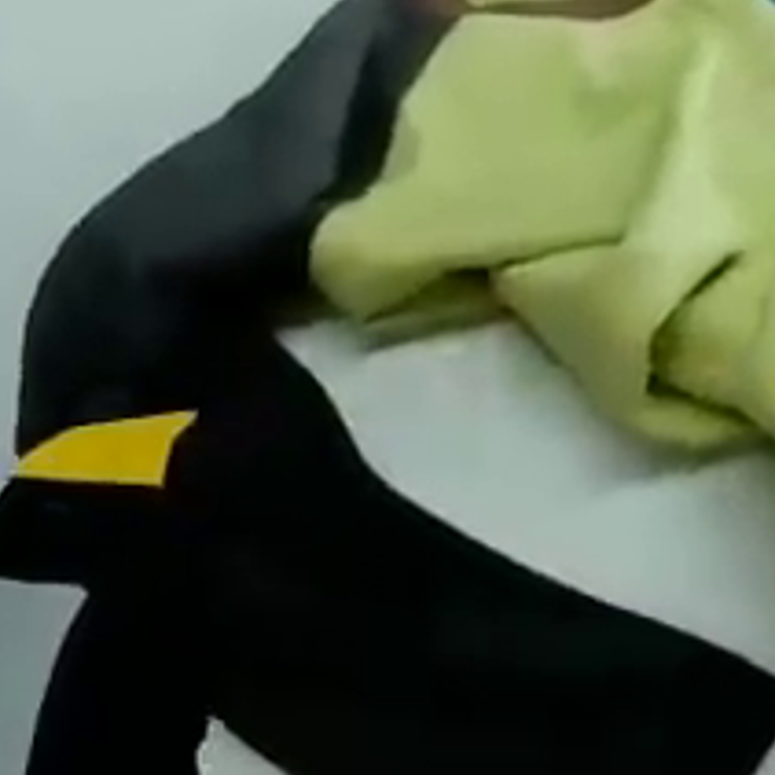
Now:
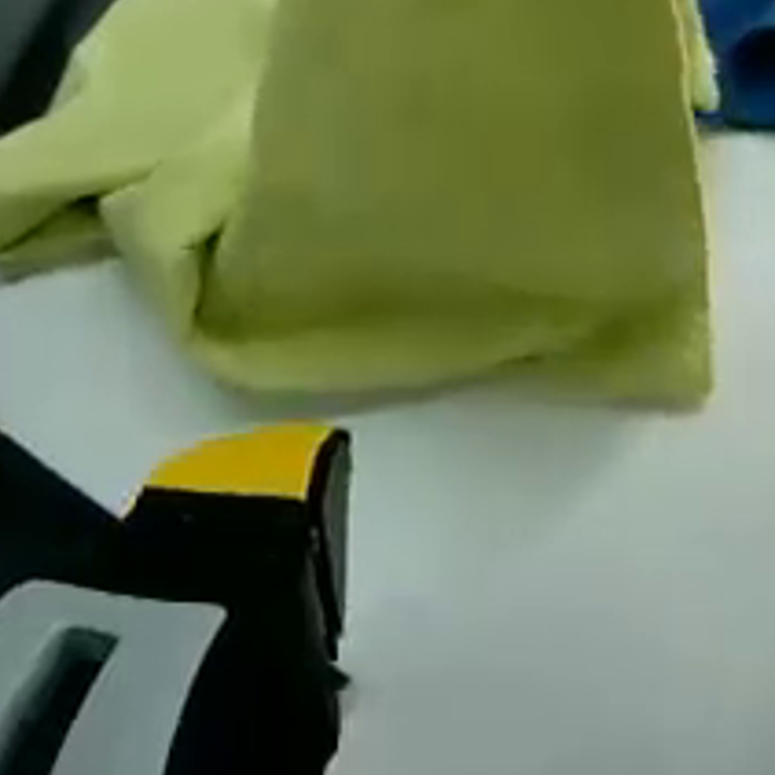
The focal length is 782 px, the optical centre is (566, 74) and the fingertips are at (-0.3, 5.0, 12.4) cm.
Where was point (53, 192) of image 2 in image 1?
[438, 262]
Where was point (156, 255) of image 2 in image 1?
[620, 331]
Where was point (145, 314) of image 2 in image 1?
[554, 380]
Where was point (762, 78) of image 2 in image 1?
out of view
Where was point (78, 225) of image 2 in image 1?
[455, 294]
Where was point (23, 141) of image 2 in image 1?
[386, 206]
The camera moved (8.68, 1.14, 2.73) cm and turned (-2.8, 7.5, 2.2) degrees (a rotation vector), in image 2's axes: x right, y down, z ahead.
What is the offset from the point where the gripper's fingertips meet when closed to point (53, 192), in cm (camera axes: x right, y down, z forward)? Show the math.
Same point in image 1: (438, 262)
Lens distortion: too large to triangulate
Depth by eye ≈ 18.8 cm
Right of the camera ≈ -14.8 cm
Down from the camera ≈ 3.4 cm
Offset = (right, down, depth) − fingertips = (-14.8, 3.4, 18.8) − (-0.3, 5.0, 12.4) = (-14.5, -1.6, 6.4) cm
Would closing now pinch that exact spot? no
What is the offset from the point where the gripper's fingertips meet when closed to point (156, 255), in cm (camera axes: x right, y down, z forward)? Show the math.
Same point in image 1: (620, 331)
Lens distortion: too large to triangulate
Depth by eye ≈ 16.6 cm
Right of the camera ≈ -9.9 cm
Down from the camera ≈ 4.4 cm
Offset = (right, down, depth) − fingertips = (-9.9, 4.4, 16.6) − (-0.3, 5.0, 12.4) = (-9.6, -0.6, 4.2) cm
Would closing now pinch that exact spot? no
